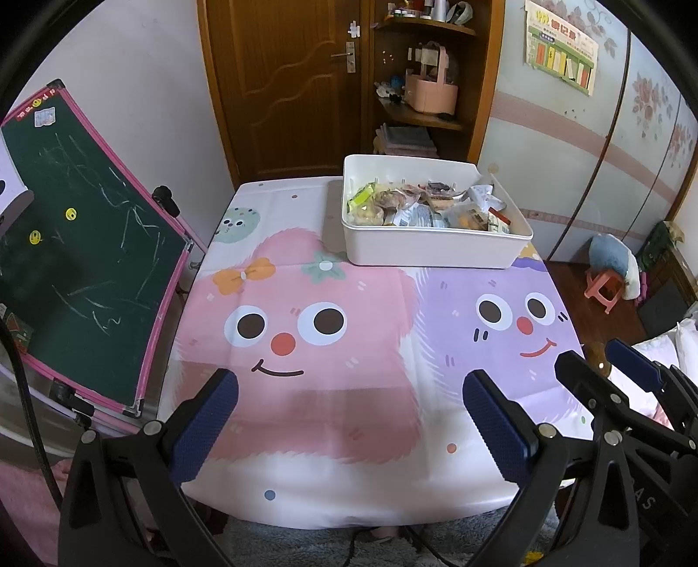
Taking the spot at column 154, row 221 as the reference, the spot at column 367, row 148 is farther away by 0.88 metres.
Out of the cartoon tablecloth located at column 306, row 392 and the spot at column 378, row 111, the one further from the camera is the spot at column 378, row 111.
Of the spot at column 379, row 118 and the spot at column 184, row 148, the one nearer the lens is the spot at column 184, row 148.
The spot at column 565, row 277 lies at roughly 1.29 metres from the camera.
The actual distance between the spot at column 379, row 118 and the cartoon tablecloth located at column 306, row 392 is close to 1.49 metres.
